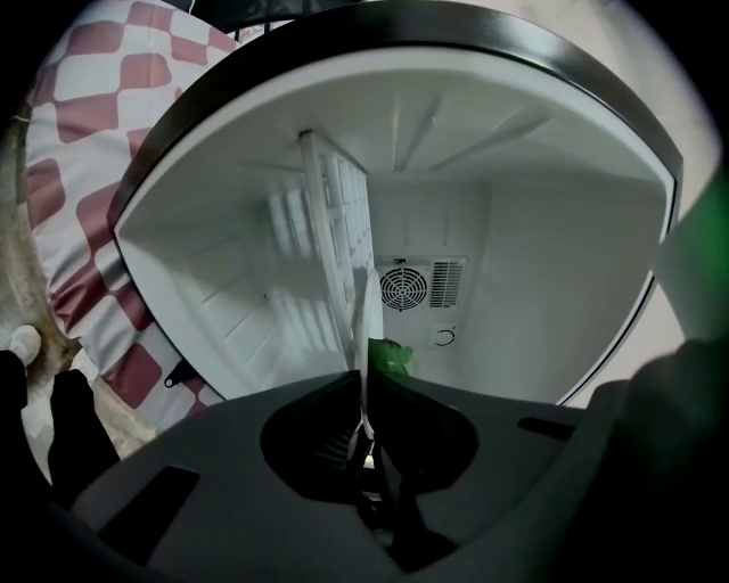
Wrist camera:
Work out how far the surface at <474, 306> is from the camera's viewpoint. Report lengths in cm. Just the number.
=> 26.5
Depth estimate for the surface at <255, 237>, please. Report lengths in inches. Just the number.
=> 10.0
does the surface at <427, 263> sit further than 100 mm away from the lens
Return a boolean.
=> true
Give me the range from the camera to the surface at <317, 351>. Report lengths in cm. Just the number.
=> 38.8
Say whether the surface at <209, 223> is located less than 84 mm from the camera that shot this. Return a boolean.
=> false
